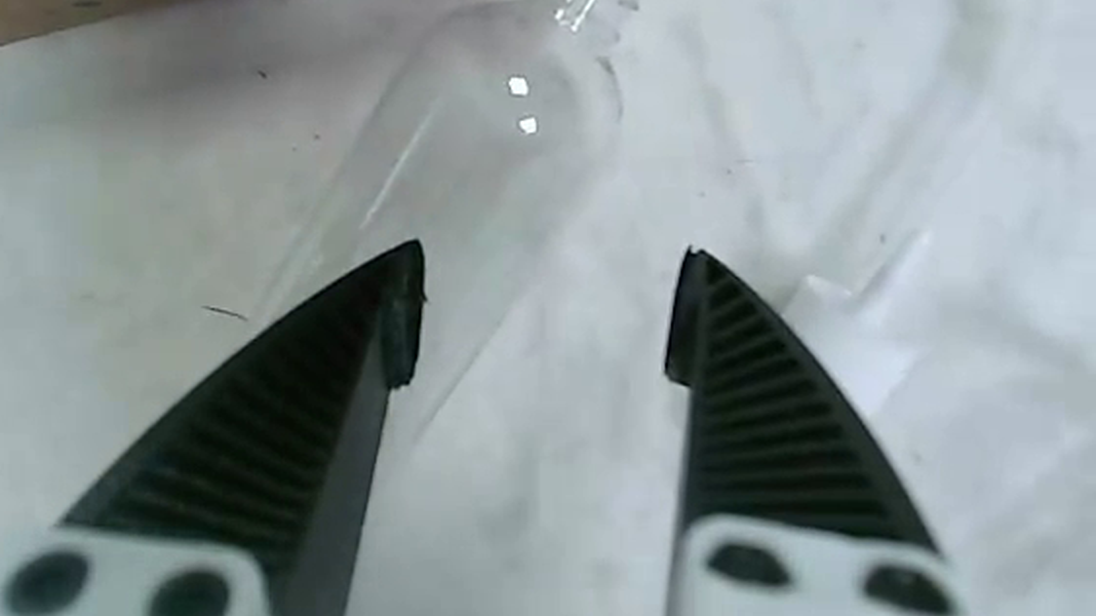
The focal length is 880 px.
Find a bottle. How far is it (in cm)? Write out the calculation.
Location: (482, 145)
Edges: (371, 117), (553, 237)
Span in pixels = √((553 − 371)² + (237 − 117)²) = 218 px
Real span ≈ 4.8 cm
Depth = focal length × real span ÷ span in pixels = 880 × 4.8 ÷ 218 = 19.4 cm
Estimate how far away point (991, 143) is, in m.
0.17
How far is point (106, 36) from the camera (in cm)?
20.6
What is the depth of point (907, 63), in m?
0.17
